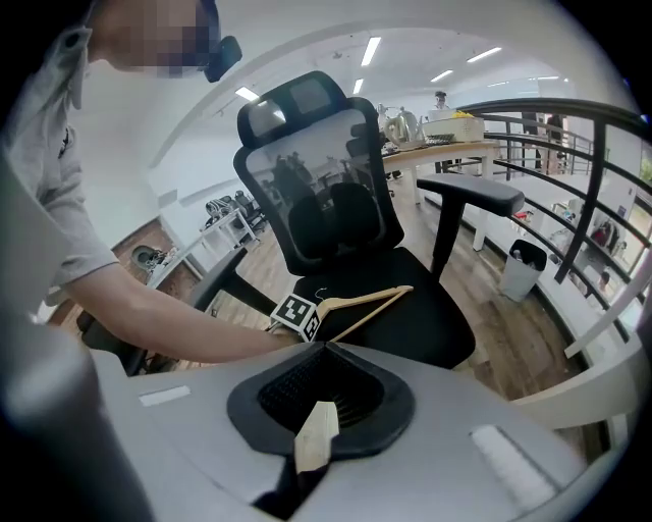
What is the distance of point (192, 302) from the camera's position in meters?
0.265

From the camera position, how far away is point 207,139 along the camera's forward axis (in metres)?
2.520

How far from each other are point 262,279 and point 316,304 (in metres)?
1.339

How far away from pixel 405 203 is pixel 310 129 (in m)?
1.780

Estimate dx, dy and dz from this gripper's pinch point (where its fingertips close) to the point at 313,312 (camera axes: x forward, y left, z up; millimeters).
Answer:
(175, 18, -37)

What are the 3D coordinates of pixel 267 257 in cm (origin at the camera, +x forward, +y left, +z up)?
(200.0, 79.5, 9.4)

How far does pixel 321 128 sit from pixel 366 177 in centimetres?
18.3

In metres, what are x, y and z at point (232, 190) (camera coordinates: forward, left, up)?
(3.436, 2.439, 1.934)

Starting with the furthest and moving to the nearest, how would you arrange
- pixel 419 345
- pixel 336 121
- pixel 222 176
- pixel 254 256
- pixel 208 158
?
pixel 222 176 → pixel 208 158 → pixel 254 256 → pixel 336 121 → pixel 419 345

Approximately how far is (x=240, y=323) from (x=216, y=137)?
15.287 feet

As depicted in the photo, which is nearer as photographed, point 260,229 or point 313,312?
point 313,312

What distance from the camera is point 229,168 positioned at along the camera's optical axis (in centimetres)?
333.1

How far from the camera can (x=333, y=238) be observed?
1.564ft

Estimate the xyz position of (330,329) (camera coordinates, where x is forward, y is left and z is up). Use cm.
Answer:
(36.1, -1.0, -16.0)

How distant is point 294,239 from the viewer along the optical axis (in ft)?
1.555

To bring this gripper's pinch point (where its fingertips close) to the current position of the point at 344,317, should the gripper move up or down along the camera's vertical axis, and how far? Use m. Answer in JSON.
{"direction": "down", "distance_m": 0.080}

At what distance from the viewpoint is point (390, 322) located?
1.060ft

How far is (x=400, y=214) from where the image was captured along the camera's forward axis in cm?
156.7

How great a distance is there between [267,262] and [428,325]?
1.862m

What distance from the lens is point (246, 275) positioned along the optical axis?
1818 millimetres

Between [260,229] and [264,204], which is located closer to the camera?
[264,204]

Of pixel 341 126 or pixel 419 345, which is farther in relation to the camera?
pixel 341 126

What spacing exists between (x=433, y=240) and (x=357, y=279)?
40.78 inches

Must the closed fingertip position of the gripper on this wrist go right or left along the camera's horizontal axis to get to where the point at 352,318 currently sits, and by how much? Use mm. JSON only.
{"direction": "right", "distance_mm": 72}

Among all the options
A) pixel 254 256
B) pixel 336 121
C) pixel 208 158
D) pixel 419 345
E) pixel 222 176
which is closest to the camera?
pixel 419 345

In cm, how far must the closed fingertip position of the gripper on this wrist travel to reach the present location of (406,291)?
33.1

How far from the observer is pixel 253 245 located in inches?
103.88
